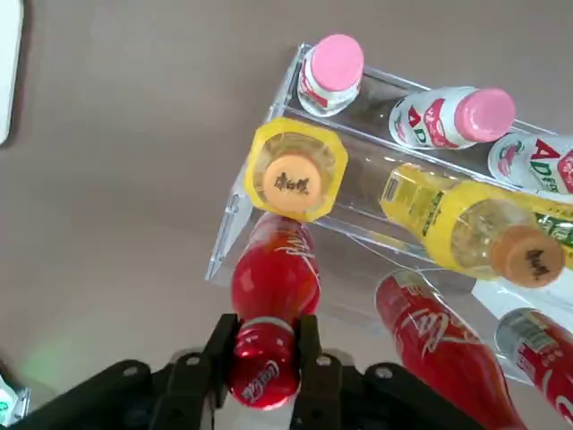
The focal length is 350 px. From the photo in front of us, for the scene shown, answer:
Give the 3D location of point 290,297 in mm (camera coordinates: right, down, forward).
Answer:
(1, 35, 155)

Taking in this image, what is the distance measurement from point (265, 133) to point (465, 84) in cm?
35.0

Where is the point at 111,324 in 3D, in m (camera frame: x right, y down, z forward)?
(-0.280, 0.166, 0.547)

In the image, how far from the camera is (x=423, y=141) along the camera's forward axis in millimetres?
349

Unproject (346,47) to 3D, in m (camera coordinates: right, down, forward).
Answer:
(0.043, -0.126, 0.253)

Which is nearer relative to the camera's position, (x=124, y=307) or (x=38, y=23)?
(x=38, y=23)

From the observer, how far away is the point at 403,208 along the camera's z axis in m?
0.308

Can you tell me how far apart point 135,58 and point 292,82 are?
209mm

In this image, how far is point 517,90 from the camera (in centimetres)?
43.4

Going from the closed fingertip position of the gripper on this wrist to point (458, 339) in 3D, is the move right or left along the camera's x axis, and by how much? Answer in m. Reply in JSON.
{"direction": "right", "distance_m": 0.106}

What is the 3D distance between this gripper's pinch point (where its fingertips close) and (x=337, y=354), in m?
0.422

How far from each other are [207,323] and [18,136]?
0.380m

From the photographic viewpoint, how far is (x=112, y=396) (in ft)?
0.303

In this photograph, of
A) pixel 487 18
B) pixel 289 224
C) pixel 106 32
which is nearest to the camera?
pixel 289 224

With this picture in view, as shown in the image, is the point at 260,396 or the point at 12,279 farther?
the point at 12,279

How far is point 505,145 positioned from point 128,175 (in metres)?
0.494

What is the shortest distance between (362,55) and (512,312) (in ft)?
0.840

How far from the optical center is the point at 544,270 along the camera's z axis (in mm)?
175

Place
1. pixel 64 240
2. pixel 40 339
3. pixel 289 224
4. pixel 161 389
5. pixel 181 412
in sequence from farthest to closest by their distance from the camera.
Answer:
pixel 40 339, pixel 64 240, pixel 289 224, pixel 161 389, pixel 181 412

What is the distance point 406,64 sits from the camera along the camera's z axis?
434 mm

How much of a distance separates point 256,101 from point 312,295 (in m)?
0.351

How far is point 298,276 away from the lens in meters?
0.167

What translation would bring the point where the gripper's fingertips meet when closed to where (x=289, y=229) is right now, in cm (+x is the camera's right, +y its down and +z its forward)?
(0.9, -4.5, 5.0)

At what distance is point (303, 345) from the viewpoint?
0.395 ft

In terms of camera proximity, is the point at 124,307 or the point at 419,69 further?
the point at 124,307

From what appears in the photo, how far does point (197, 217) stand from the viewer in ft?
1.633

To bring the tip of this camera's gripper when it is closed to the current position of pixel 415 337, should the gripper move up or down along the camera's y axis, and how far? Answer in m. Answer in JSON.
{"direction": "down", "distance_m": 0.023}
